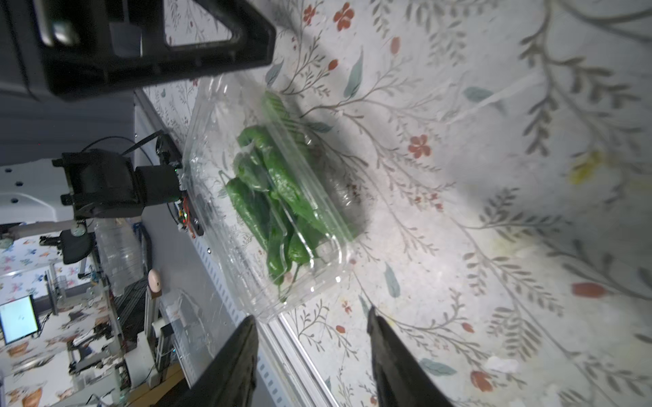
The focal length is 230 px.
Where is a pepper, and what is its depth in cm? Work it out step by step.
Location: (250, 204)
Edge pixels: (232, 178), (268, 229)
Apparent size = √((268 − 232)² + (229 − 178)²) = 62 px
Physical size ≈ 6.3 cm
Depth = focal length × physical size / apparent size = 230 × 6.3 / 62 = 23.4 cm
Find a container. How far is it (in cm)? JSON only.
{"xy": [275, 201], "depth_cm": 20.1}
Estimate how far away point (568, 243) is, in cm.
11.0
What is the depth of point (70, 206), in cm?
27.9
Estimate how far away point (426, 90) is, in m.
0.139
